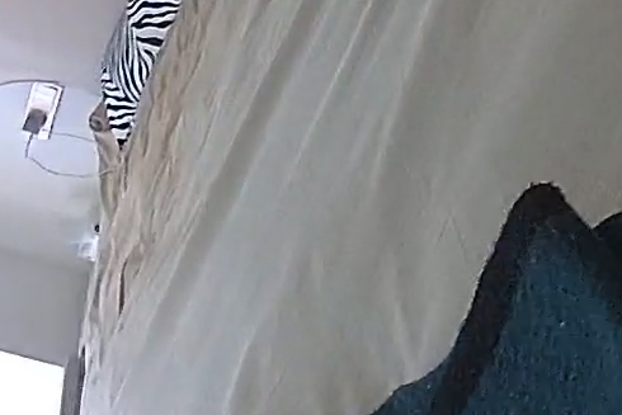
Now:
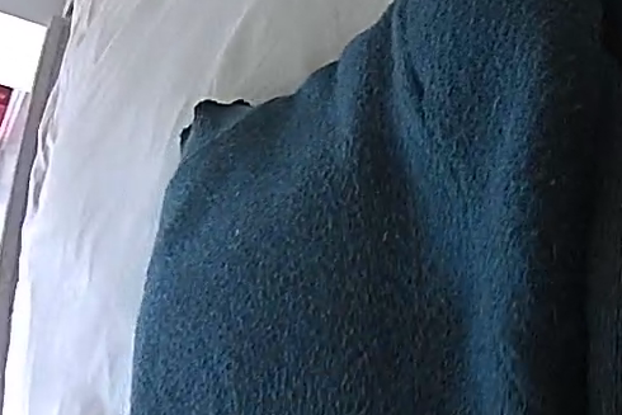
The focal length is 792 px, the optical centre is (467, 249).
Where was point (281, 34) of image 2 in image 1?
[288, 364]
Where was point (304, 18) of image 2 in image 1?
[307, 335]
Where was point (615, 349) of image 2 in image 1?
moved
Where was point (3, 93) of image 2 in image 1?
out of view
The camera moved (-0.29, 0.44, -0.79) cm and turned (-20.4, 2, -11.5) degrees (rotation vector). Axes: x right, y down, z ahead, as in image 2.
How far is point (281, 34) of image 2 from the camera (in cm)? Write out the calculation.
Match in image 1: (288, 364)
Lens distortion: too large to triangulate
Depth by eye ≈ 33.1 cm
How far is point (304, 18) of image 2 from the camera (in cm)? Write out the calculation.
Match in image 1: (307, 335)
Lens distortion: too large to triangulate
Depth by eye ≈ 31.6 cm
